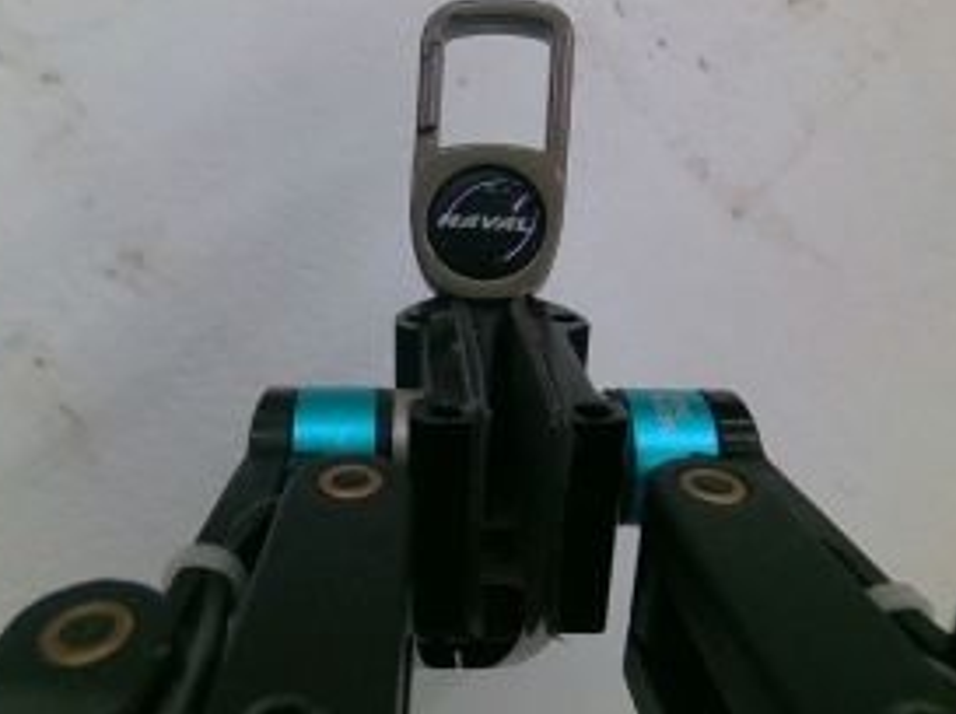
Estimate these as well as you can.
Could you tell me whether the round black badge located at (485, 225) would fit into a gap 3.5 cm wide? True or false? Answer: True.
